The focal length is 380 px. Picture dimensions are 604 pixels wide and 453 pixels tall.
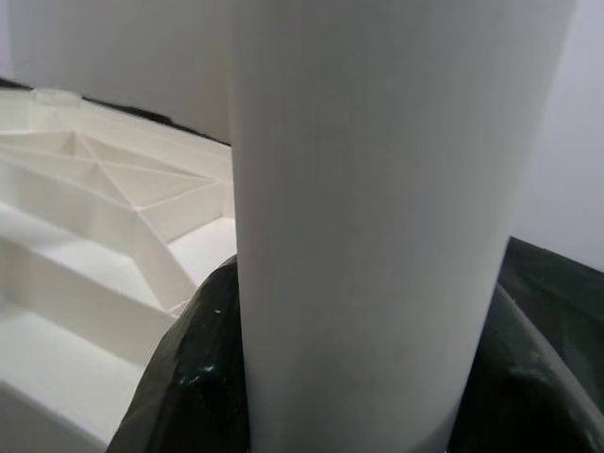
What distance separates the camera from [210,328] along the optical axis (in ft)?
0.196

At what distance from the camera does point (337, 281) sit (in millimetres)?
51

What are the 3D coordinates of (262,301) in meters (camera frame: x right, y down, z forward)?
(-0.006, 0.012, 0.055)

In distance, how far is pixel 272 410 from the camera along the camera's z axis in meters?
0.060

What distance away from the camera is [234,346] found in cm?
5.9

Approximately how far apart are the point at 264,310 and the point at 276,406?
0.016 m

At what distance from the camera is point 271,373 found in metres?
0.058

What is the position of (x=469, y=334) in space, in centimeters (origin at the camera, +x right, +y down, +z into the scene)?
(2.4, 1.7, 5.6)

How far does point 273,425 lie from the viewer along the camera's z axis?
2.40 inches

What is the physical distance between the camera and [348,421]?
0.184 ft

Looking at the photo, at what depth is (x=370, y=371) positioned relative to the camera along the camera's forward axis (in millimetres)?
54
